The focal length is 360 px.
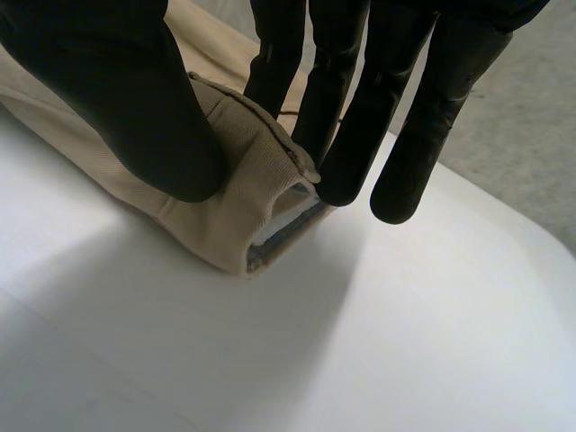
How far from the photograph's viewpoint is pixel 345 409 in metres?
0.12

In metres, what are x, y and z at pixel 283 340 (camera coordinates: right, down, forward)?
(0.000, 0.047, 0.129)

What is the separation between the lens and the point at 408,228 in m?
0.27

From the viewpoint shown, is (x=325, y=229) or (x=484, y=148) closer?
(x=325, y=229)

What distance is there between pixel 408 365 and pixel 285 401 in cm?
6.6

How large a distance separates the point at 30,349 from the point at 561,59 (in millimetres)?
621

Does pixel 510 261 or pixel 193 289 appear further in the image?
pixel 510 261

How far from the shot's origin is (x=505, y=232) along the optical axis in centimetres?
41.5

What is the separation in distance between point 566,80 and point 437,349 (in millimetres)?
496

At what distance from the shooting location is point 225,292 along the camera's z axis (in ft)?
0.44

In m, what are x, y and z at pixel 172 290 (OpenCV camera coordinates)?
(-0.039, 0.027, 0.122)

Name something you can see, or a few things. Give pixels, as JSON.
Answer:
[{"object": "waistband", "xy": [261, 171]}]

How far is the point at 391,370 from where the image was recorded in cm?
14.4

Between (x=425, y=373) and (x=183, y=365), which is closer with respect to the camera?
(x=183, y=365)

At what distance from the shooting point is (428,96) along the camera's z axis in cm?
11.4

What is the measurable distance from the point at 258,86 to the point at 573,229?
0.60 meters

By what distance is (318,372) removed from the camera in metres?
0.12

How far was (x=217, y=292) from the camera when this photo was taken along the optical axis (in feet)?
0.43
